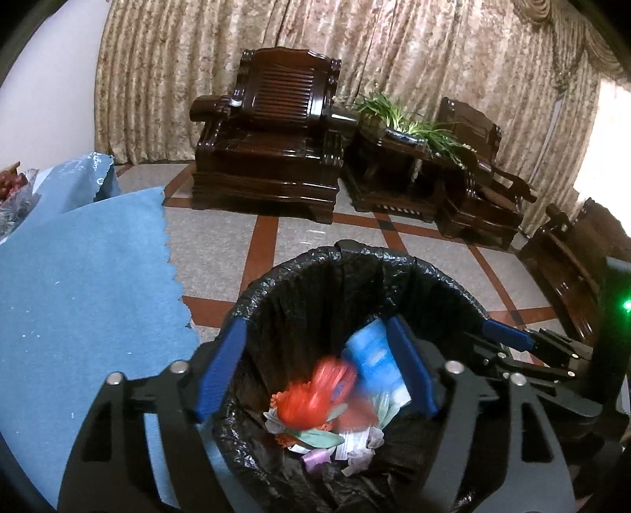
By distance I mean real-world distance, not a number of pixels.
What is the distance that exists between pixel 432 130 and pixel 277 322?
1673 mm

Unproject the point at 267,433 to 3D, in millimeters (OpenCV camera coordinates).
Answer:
(-61, 213, 236)

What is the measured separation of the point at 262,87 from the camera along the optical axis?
1.34 meters

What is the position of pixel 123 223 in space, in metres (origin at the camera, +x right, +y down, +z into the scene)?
(-0.324, -0.059, 0.306)

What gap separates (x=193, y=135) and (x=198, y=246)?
1.29 meters

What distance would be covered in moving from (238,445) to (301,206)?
1.36 m

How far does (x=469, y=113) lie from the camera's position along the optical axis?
1.54 metres

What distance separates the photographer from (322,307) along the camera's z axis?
0.32 m

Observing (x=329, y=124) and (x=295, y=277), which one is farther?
(x=329, y=124)

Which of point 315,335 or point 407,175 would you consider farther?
point 407,175

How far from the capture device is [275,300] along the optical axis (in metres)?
0.25

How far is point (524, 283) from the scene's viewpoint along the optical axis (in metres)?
1.34

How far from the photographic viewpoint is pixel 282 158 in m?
1.11

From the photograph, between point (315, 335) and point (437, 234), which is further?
point (437, 234)

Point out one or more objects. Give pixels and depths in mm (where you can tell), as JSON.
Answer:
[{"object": "blue cloth", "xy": [79, 283]}, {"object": "plant", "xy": [398, 114], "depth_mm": 1317}, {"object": "dark wooden armchair", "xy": [276, 130], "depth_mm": 1490}, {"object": "black-lined trash bin", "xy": [354, 276], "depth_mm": 307}]

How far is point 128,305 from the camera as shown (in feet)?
0.70

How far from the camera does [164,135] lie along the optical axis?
1605 millimetres

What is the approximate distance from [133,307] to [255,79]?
1.70 meters
